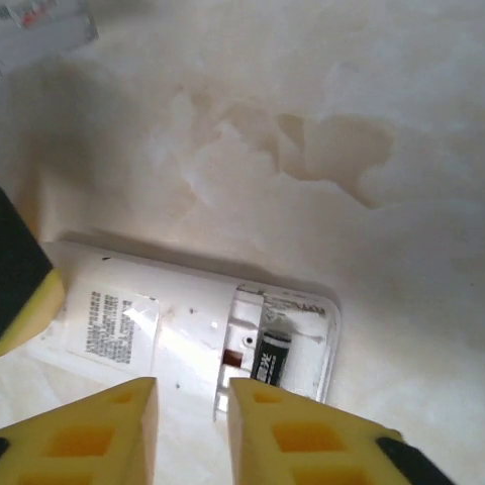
### A curtain drawn sideways across the camera's view hides the battery near [274, 355] sooner than the long slim white remote control. Was it drawn from the left or right?
Right

### If the battery near [274, 355] and the long slim white remote control are sorted by x with reverse=True, which ends up last, the long slim white remote control or the battery near [274, 355]?
The long slim white remote control

